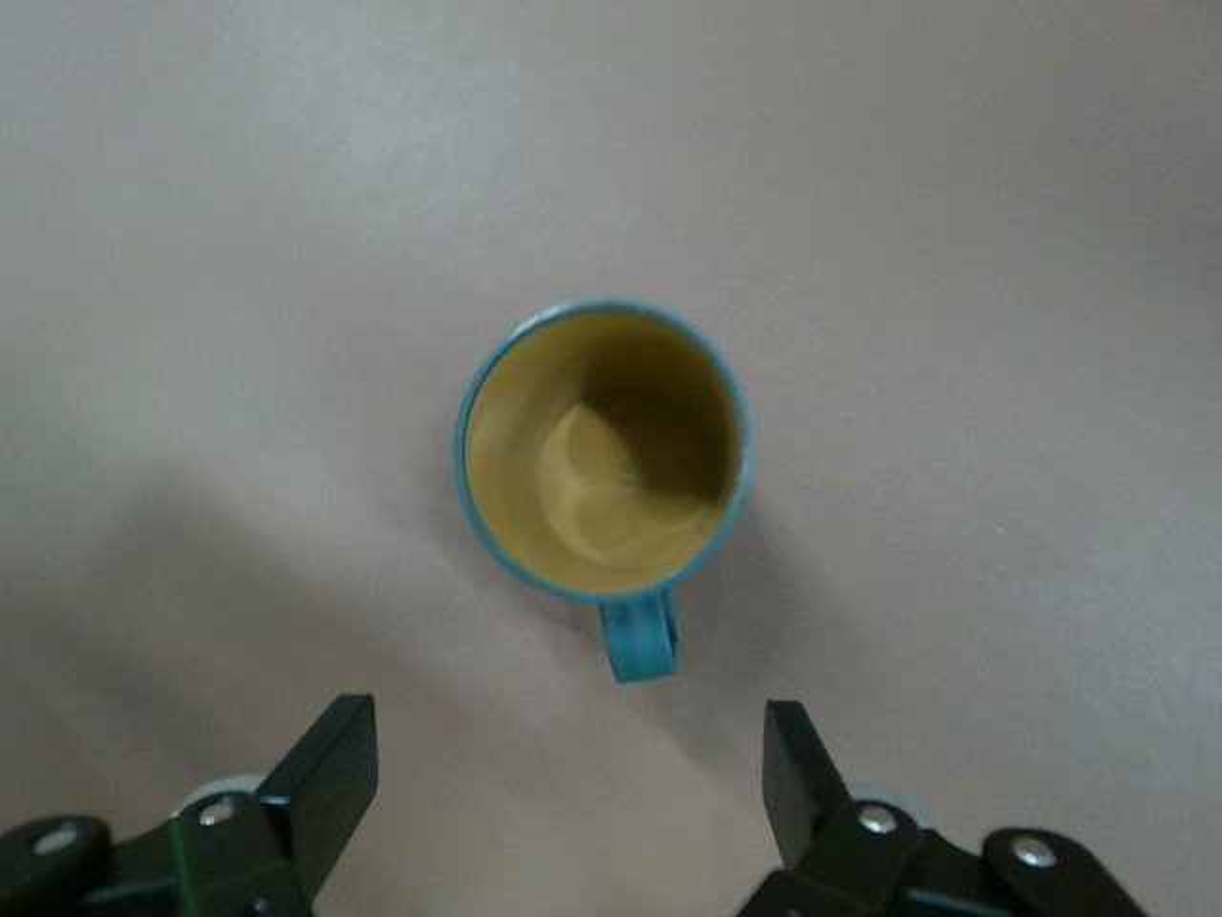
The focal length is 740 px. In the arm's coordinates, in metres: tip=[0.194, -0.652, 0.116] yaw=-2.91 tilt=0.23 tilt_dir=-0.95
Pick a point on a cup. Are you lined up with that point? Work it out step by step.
Cup: at (604, 434)
Spot straight below the gripper: (620, 667)
Offset right in the picture ≈ -0.005 m
Offset up in the picture ≈ 0.089 m
Picture right, in the arm's axes = (cos(yaw), sin(yaw)) = (cos(-2.91), sin(-2.91)) = (-0.973, -0.230)
Picture up, in the arm's axes = (-sin(yaw), cos(yaw)) = (0.230, -0.973)
Move = offset right × picture right + offset up × picture up = -0.005 × (-0.973, -0.230) + 0.089 × (0.230, -0.973) = (0.025, -0.085) m
New position = tip + move = (0.194, -0.652) + (0.025, -0.085) = (0.219, -0.737) m
Distance to move = √(0.025² + (-0.085)²) = 0.089 m
Lined up (within 0.02 m)? 0.089 ≥ 0.02, so no
